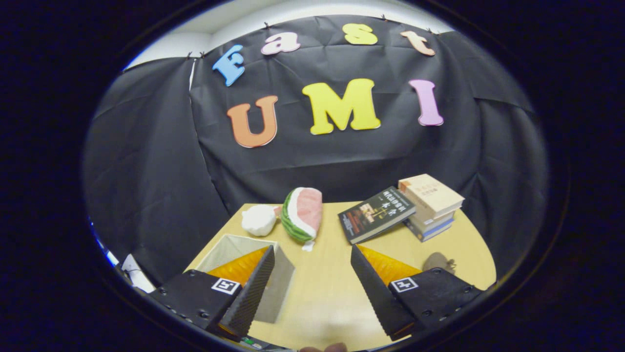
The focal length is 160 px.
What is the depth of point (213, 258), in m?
0.324
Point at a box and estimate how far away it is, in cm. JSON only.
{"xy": [233, 246], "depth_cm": 41.8}
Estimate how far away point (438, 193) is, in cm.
46.5
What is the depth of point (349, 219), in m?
0.568
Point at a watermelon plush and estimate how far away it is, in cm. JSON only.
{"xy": [300, 216], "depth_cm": 52.8}
